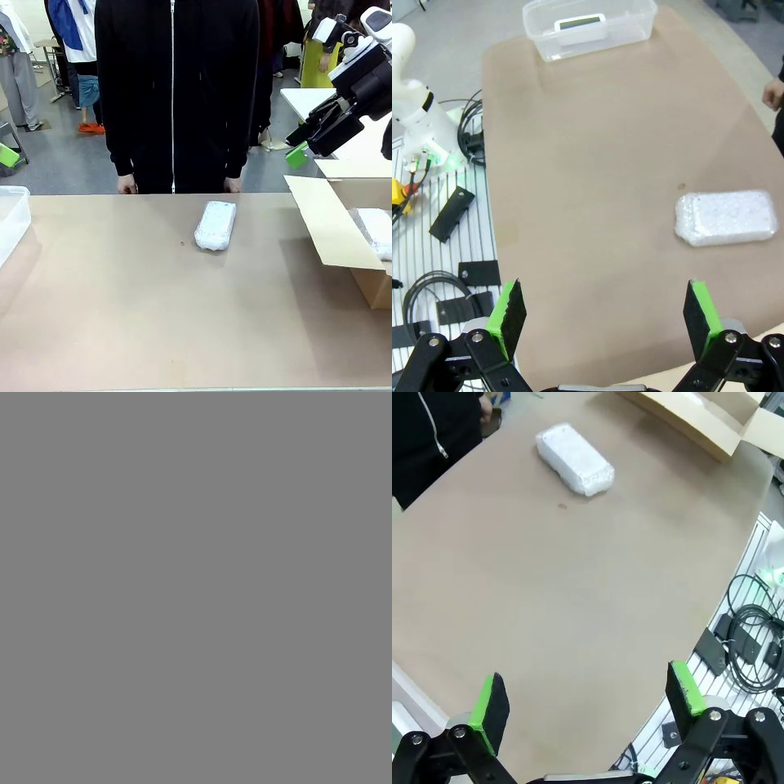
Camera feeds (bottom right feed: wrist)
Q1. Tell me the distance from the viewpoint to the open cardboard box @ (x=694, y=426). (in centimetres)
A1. 51.4 centimetres

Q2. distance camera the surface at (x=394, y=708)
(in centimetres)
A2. 36.5 centimetres

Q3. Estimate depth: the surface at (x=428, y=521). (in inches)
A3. 19.5 inches

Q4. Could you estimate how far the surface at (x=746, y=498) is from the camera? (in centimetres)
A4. 64.6 centimetres

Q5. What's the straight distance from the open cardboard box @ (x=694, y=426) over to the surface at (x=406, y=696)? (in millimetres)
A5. 743 millimetres

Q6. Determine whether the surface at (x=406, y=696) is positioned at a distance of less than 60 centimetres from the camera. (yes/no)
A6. Yes

